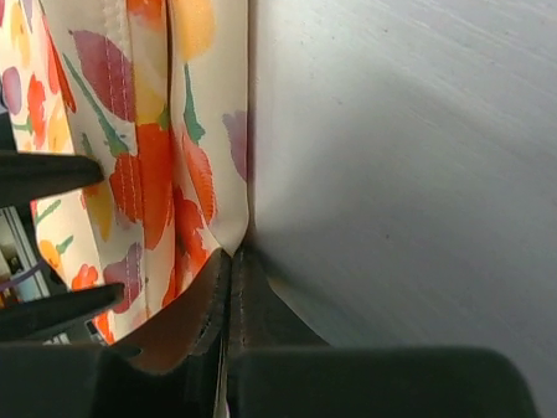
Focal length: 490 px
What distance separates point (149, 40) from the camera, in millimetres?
approximately 105mm
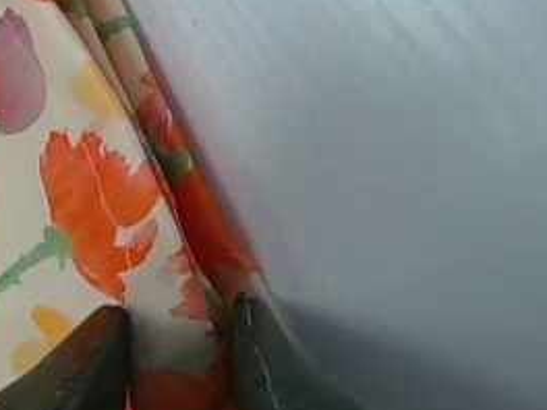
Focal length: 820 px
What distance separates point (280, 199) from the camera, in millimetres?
approximately 137mm
